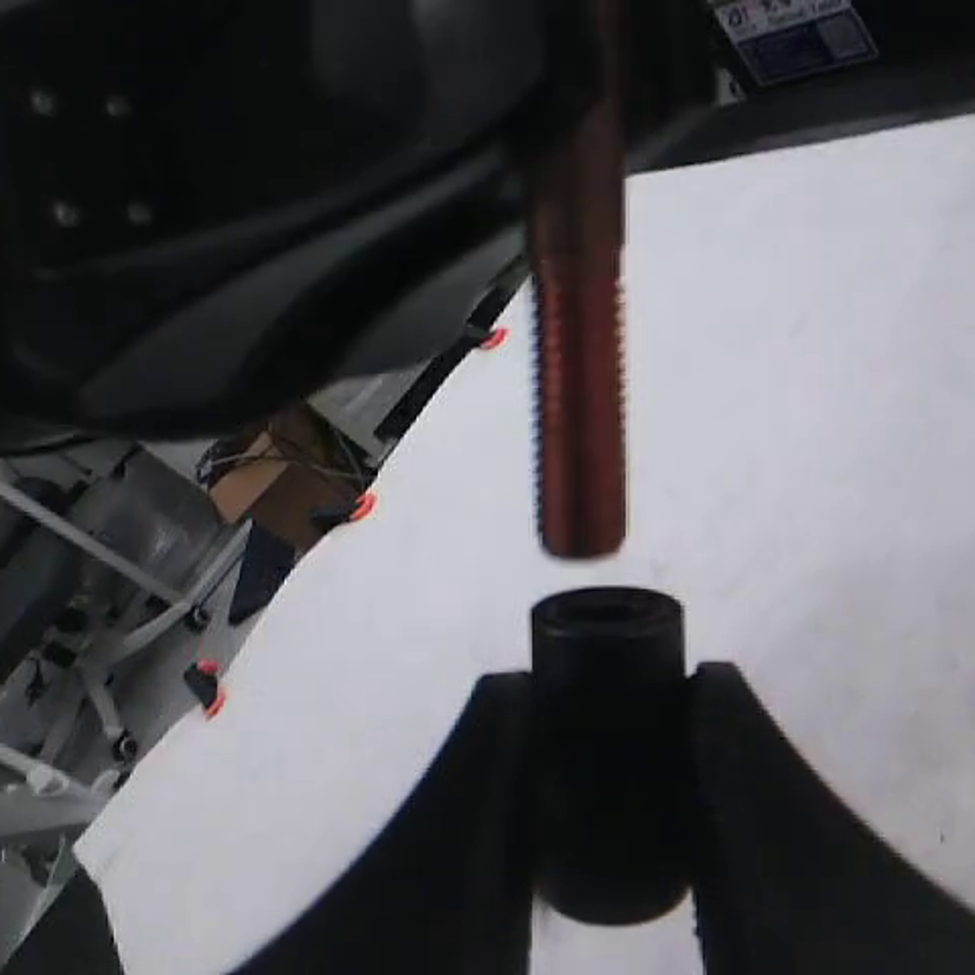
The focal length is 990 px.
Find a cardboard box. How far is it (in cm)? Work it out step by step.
Pixel: (289, 478)
Opposite edges: (253, 521), (333, 437)
Span in the image = sqrt((333 - 253)**2 + (521 - 437)**2) = 116 px
True span ~ 26.7 cm
Distance from the camera = focal length * true span / span in the image = 990 * 26.7 / 116 = 227.9 cm
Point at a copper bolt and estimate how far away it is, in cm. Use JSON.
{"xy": [577, 181], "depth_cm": 8.8}
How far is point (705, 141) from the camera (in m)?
0.705
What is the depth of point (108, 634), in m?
2.949
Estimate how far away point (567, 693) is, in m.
0.106
